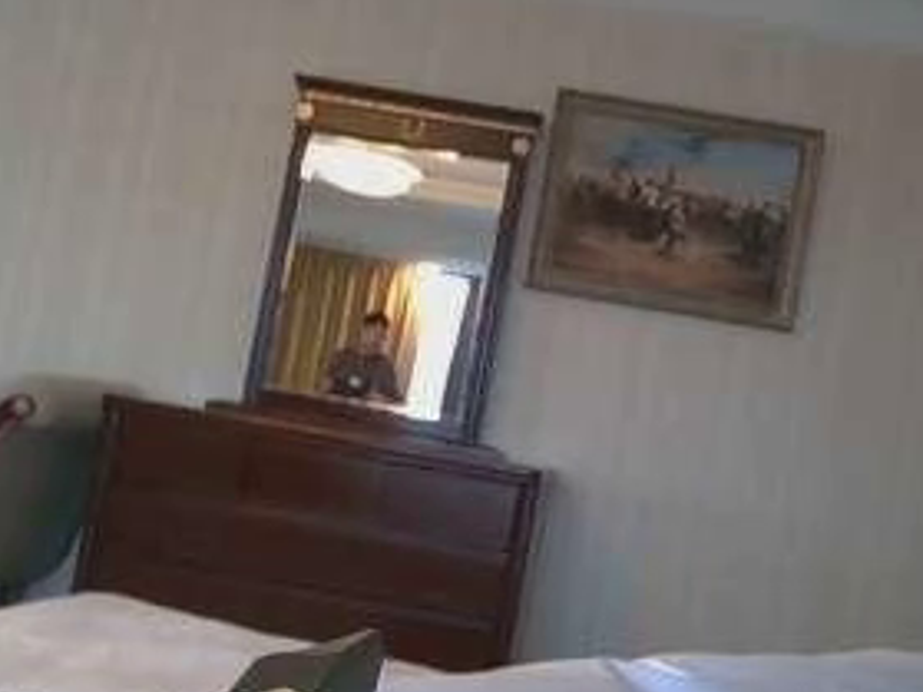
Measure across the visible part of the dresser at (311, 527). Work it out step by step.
Real size ≈ 110.3 cm
Opposite edges: (97, 484), (525, 570)
Size in the image = √((525 - 97)² + (570 - 484)²) = 437 px
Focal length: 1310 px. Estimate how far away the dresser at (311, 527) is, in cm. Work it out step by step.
Depth = focal length × real size / size in the image = 1310 × 110.3 / 437 = 330.6 cm
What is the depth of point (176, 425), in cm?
327.9
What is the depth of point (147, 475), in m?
3.275
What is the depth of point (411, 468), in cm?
325.7
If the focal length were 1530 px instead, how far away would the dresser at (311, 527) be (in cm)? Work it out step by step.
Depth = focal length × real size / size in the image = 1530 × 110.3 / 437 = 386.2 cm
